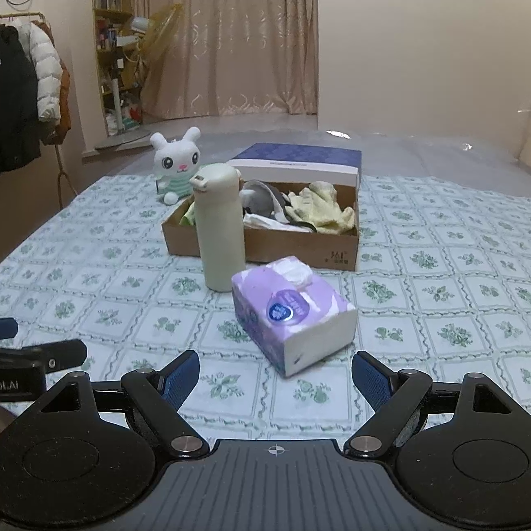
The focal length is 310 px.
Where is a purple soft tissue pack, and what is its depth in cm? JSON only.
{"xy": [297, 320], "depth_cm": 30.7}
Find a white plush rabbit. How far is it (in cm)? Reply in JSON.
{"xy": [177, 157], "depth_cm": 66.4}
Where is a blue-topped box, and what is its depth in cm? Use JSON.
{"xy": [271, 163], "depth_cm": 76.3}
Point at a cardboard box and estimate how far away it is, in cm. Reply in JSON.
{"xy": [327, 251], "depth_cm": 47.3}
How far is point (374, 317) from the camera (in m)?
0.400
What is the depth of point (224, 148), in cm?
109.0
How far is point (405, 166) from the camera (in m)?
0.922
